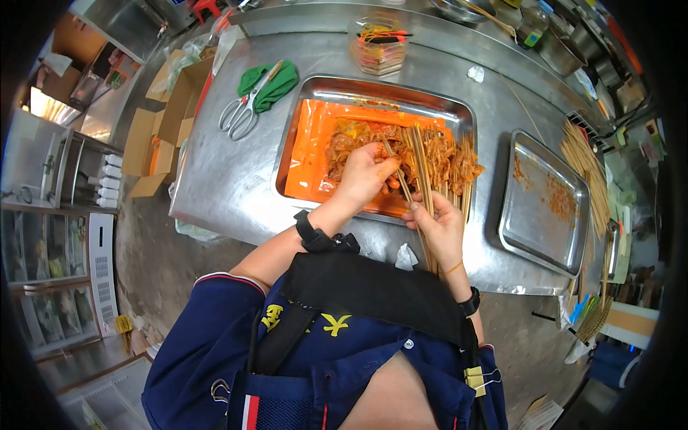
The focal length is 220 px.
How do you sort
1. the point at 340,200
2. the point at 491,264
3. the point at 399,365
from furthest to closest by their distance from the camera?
the point at 491,264
the point at 340,200
the point at 399,365

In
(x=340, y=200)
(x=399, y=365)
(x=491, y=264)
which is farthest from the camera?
(x=491, y=264)

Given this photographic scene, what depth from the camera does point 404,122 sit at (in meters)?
0.42

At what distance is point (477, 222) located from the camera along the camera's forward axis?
16.19 inches

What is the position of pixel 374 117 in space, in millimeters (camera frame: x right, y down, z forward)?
(79, -199, 426)

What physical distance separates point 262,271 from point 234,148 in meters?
0.32

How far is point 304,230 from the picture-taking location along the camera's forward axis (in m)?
0.30

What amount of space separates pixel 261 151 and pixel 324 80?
0.21 metres

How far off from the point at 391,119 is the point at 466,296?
36.4cm

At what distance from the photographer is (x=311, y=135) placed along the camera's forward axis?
441 mm

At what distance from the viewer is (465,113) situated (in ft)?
1.29

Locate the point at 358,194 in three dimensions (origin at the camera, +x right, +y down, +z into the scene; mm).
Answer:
(28, -23, 281)

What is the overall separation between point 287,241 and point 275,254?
0.03 meters

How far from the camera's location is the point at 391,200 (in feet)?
1.32

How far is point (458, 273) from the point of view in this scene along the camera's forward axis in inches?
10.90

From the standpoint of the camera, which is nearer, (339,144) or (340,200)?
(340,200)

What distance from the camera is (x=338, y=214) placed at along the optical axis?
288 mm

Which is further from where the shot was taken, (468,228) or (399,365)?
(468,228)

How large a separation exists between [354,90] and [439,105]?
20.1cm

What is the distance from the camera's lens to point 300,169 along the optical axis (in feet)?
1.43

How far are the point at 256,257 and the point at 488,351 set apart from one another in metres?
0.40

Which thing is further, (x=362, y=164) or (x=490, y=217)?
(x=490, y=217)

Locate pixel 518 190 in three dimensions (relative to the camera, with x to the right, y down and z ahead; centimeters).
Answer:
(43.4, -5.3, 39.3)
